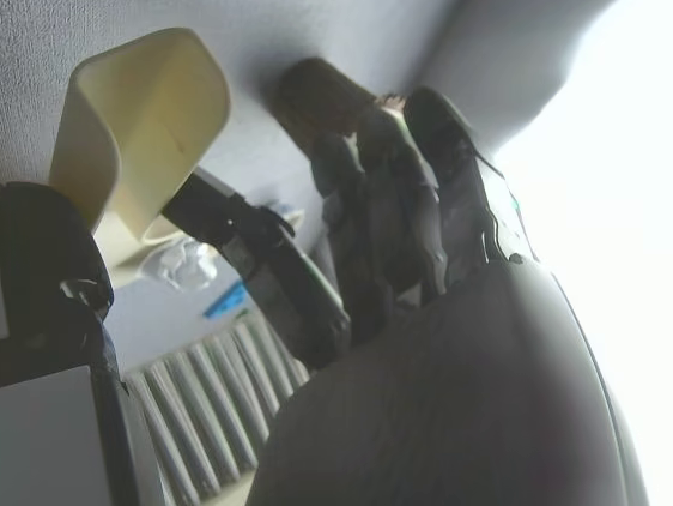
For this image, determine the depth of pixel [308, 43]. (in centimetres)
20.9
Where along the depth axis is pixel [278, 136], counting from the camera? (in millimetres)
254
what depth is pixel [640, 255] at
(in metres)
0.345
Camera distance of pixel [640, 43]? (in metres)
0.275
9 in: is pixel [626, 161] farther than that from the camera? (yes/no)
Yes
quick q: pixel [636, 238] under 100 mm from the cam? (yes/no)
No
